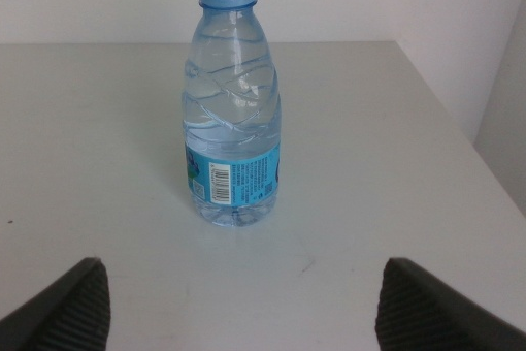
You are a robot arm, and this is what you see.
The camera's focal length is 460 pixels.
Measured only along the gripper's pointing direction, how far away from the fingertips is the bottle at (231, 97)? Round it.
0.17 metres in the pointing direction.
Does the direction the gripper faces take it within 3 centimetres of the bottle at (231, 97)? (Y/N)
Y
